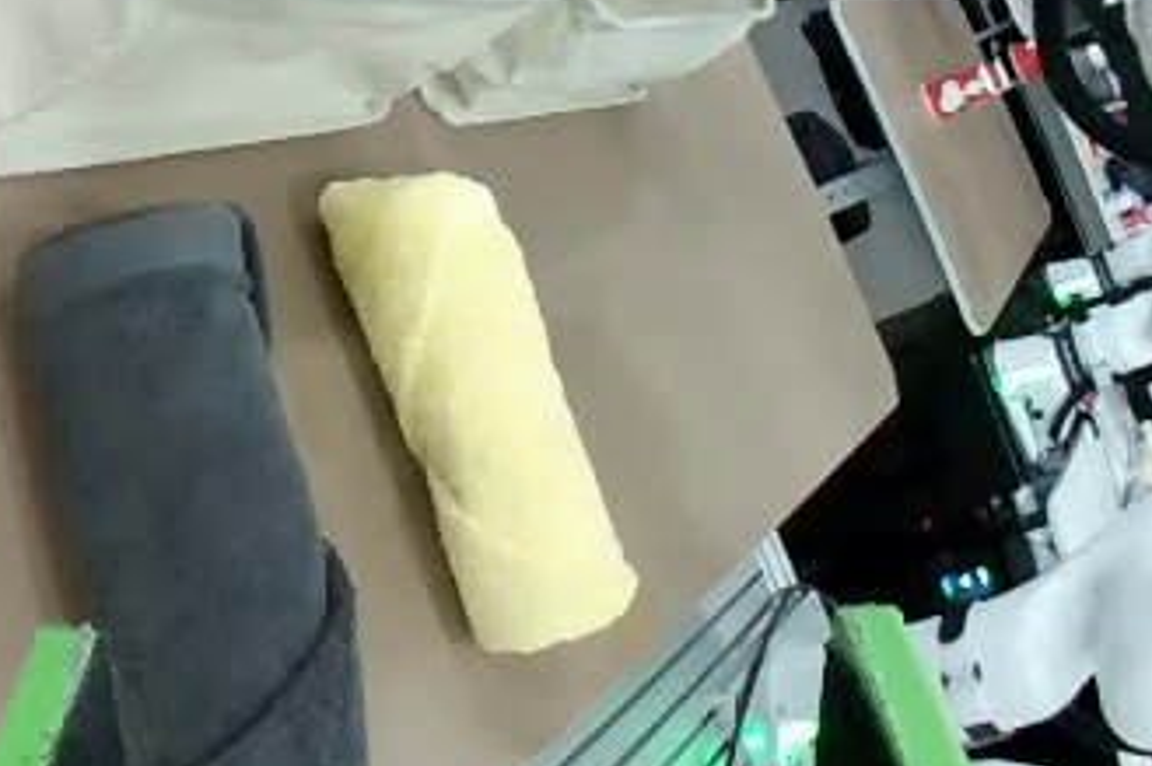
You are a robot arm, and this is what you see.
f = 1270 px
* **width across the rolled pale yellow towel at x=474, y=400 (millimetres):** 75
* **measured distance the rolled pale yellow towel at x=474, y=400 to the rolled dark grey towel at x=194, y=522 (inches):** 7.0
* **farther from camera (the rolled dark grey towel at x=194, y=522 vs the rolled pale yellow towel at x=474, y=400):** rolled pale yellow towel
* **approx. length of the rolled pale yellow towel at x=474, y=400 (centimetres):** 21.6
